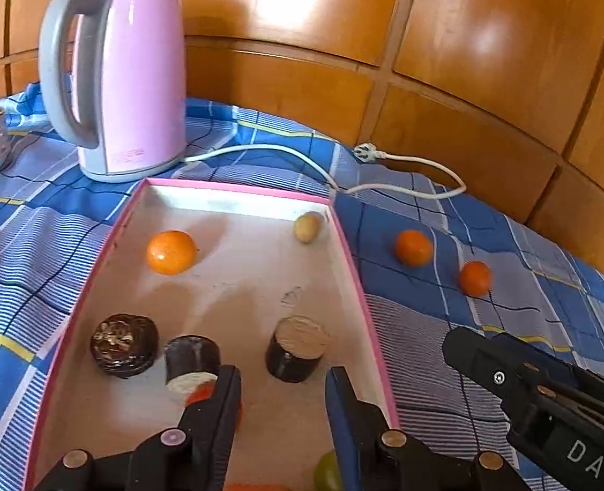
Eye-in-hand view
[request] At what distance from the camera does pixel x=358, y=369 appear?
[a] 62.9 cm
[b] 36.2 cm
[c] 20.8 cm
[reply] c
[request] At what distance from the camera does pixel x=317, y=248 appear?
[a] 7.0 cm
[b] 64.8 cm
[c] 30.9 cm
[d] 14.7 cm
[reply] c
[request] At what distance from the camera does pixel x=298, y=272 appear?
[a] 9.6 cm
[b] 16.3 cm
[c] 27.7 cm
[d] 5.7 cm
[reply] c
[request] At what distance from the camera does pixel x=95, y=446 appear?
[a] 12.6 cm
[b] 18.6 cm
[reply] a
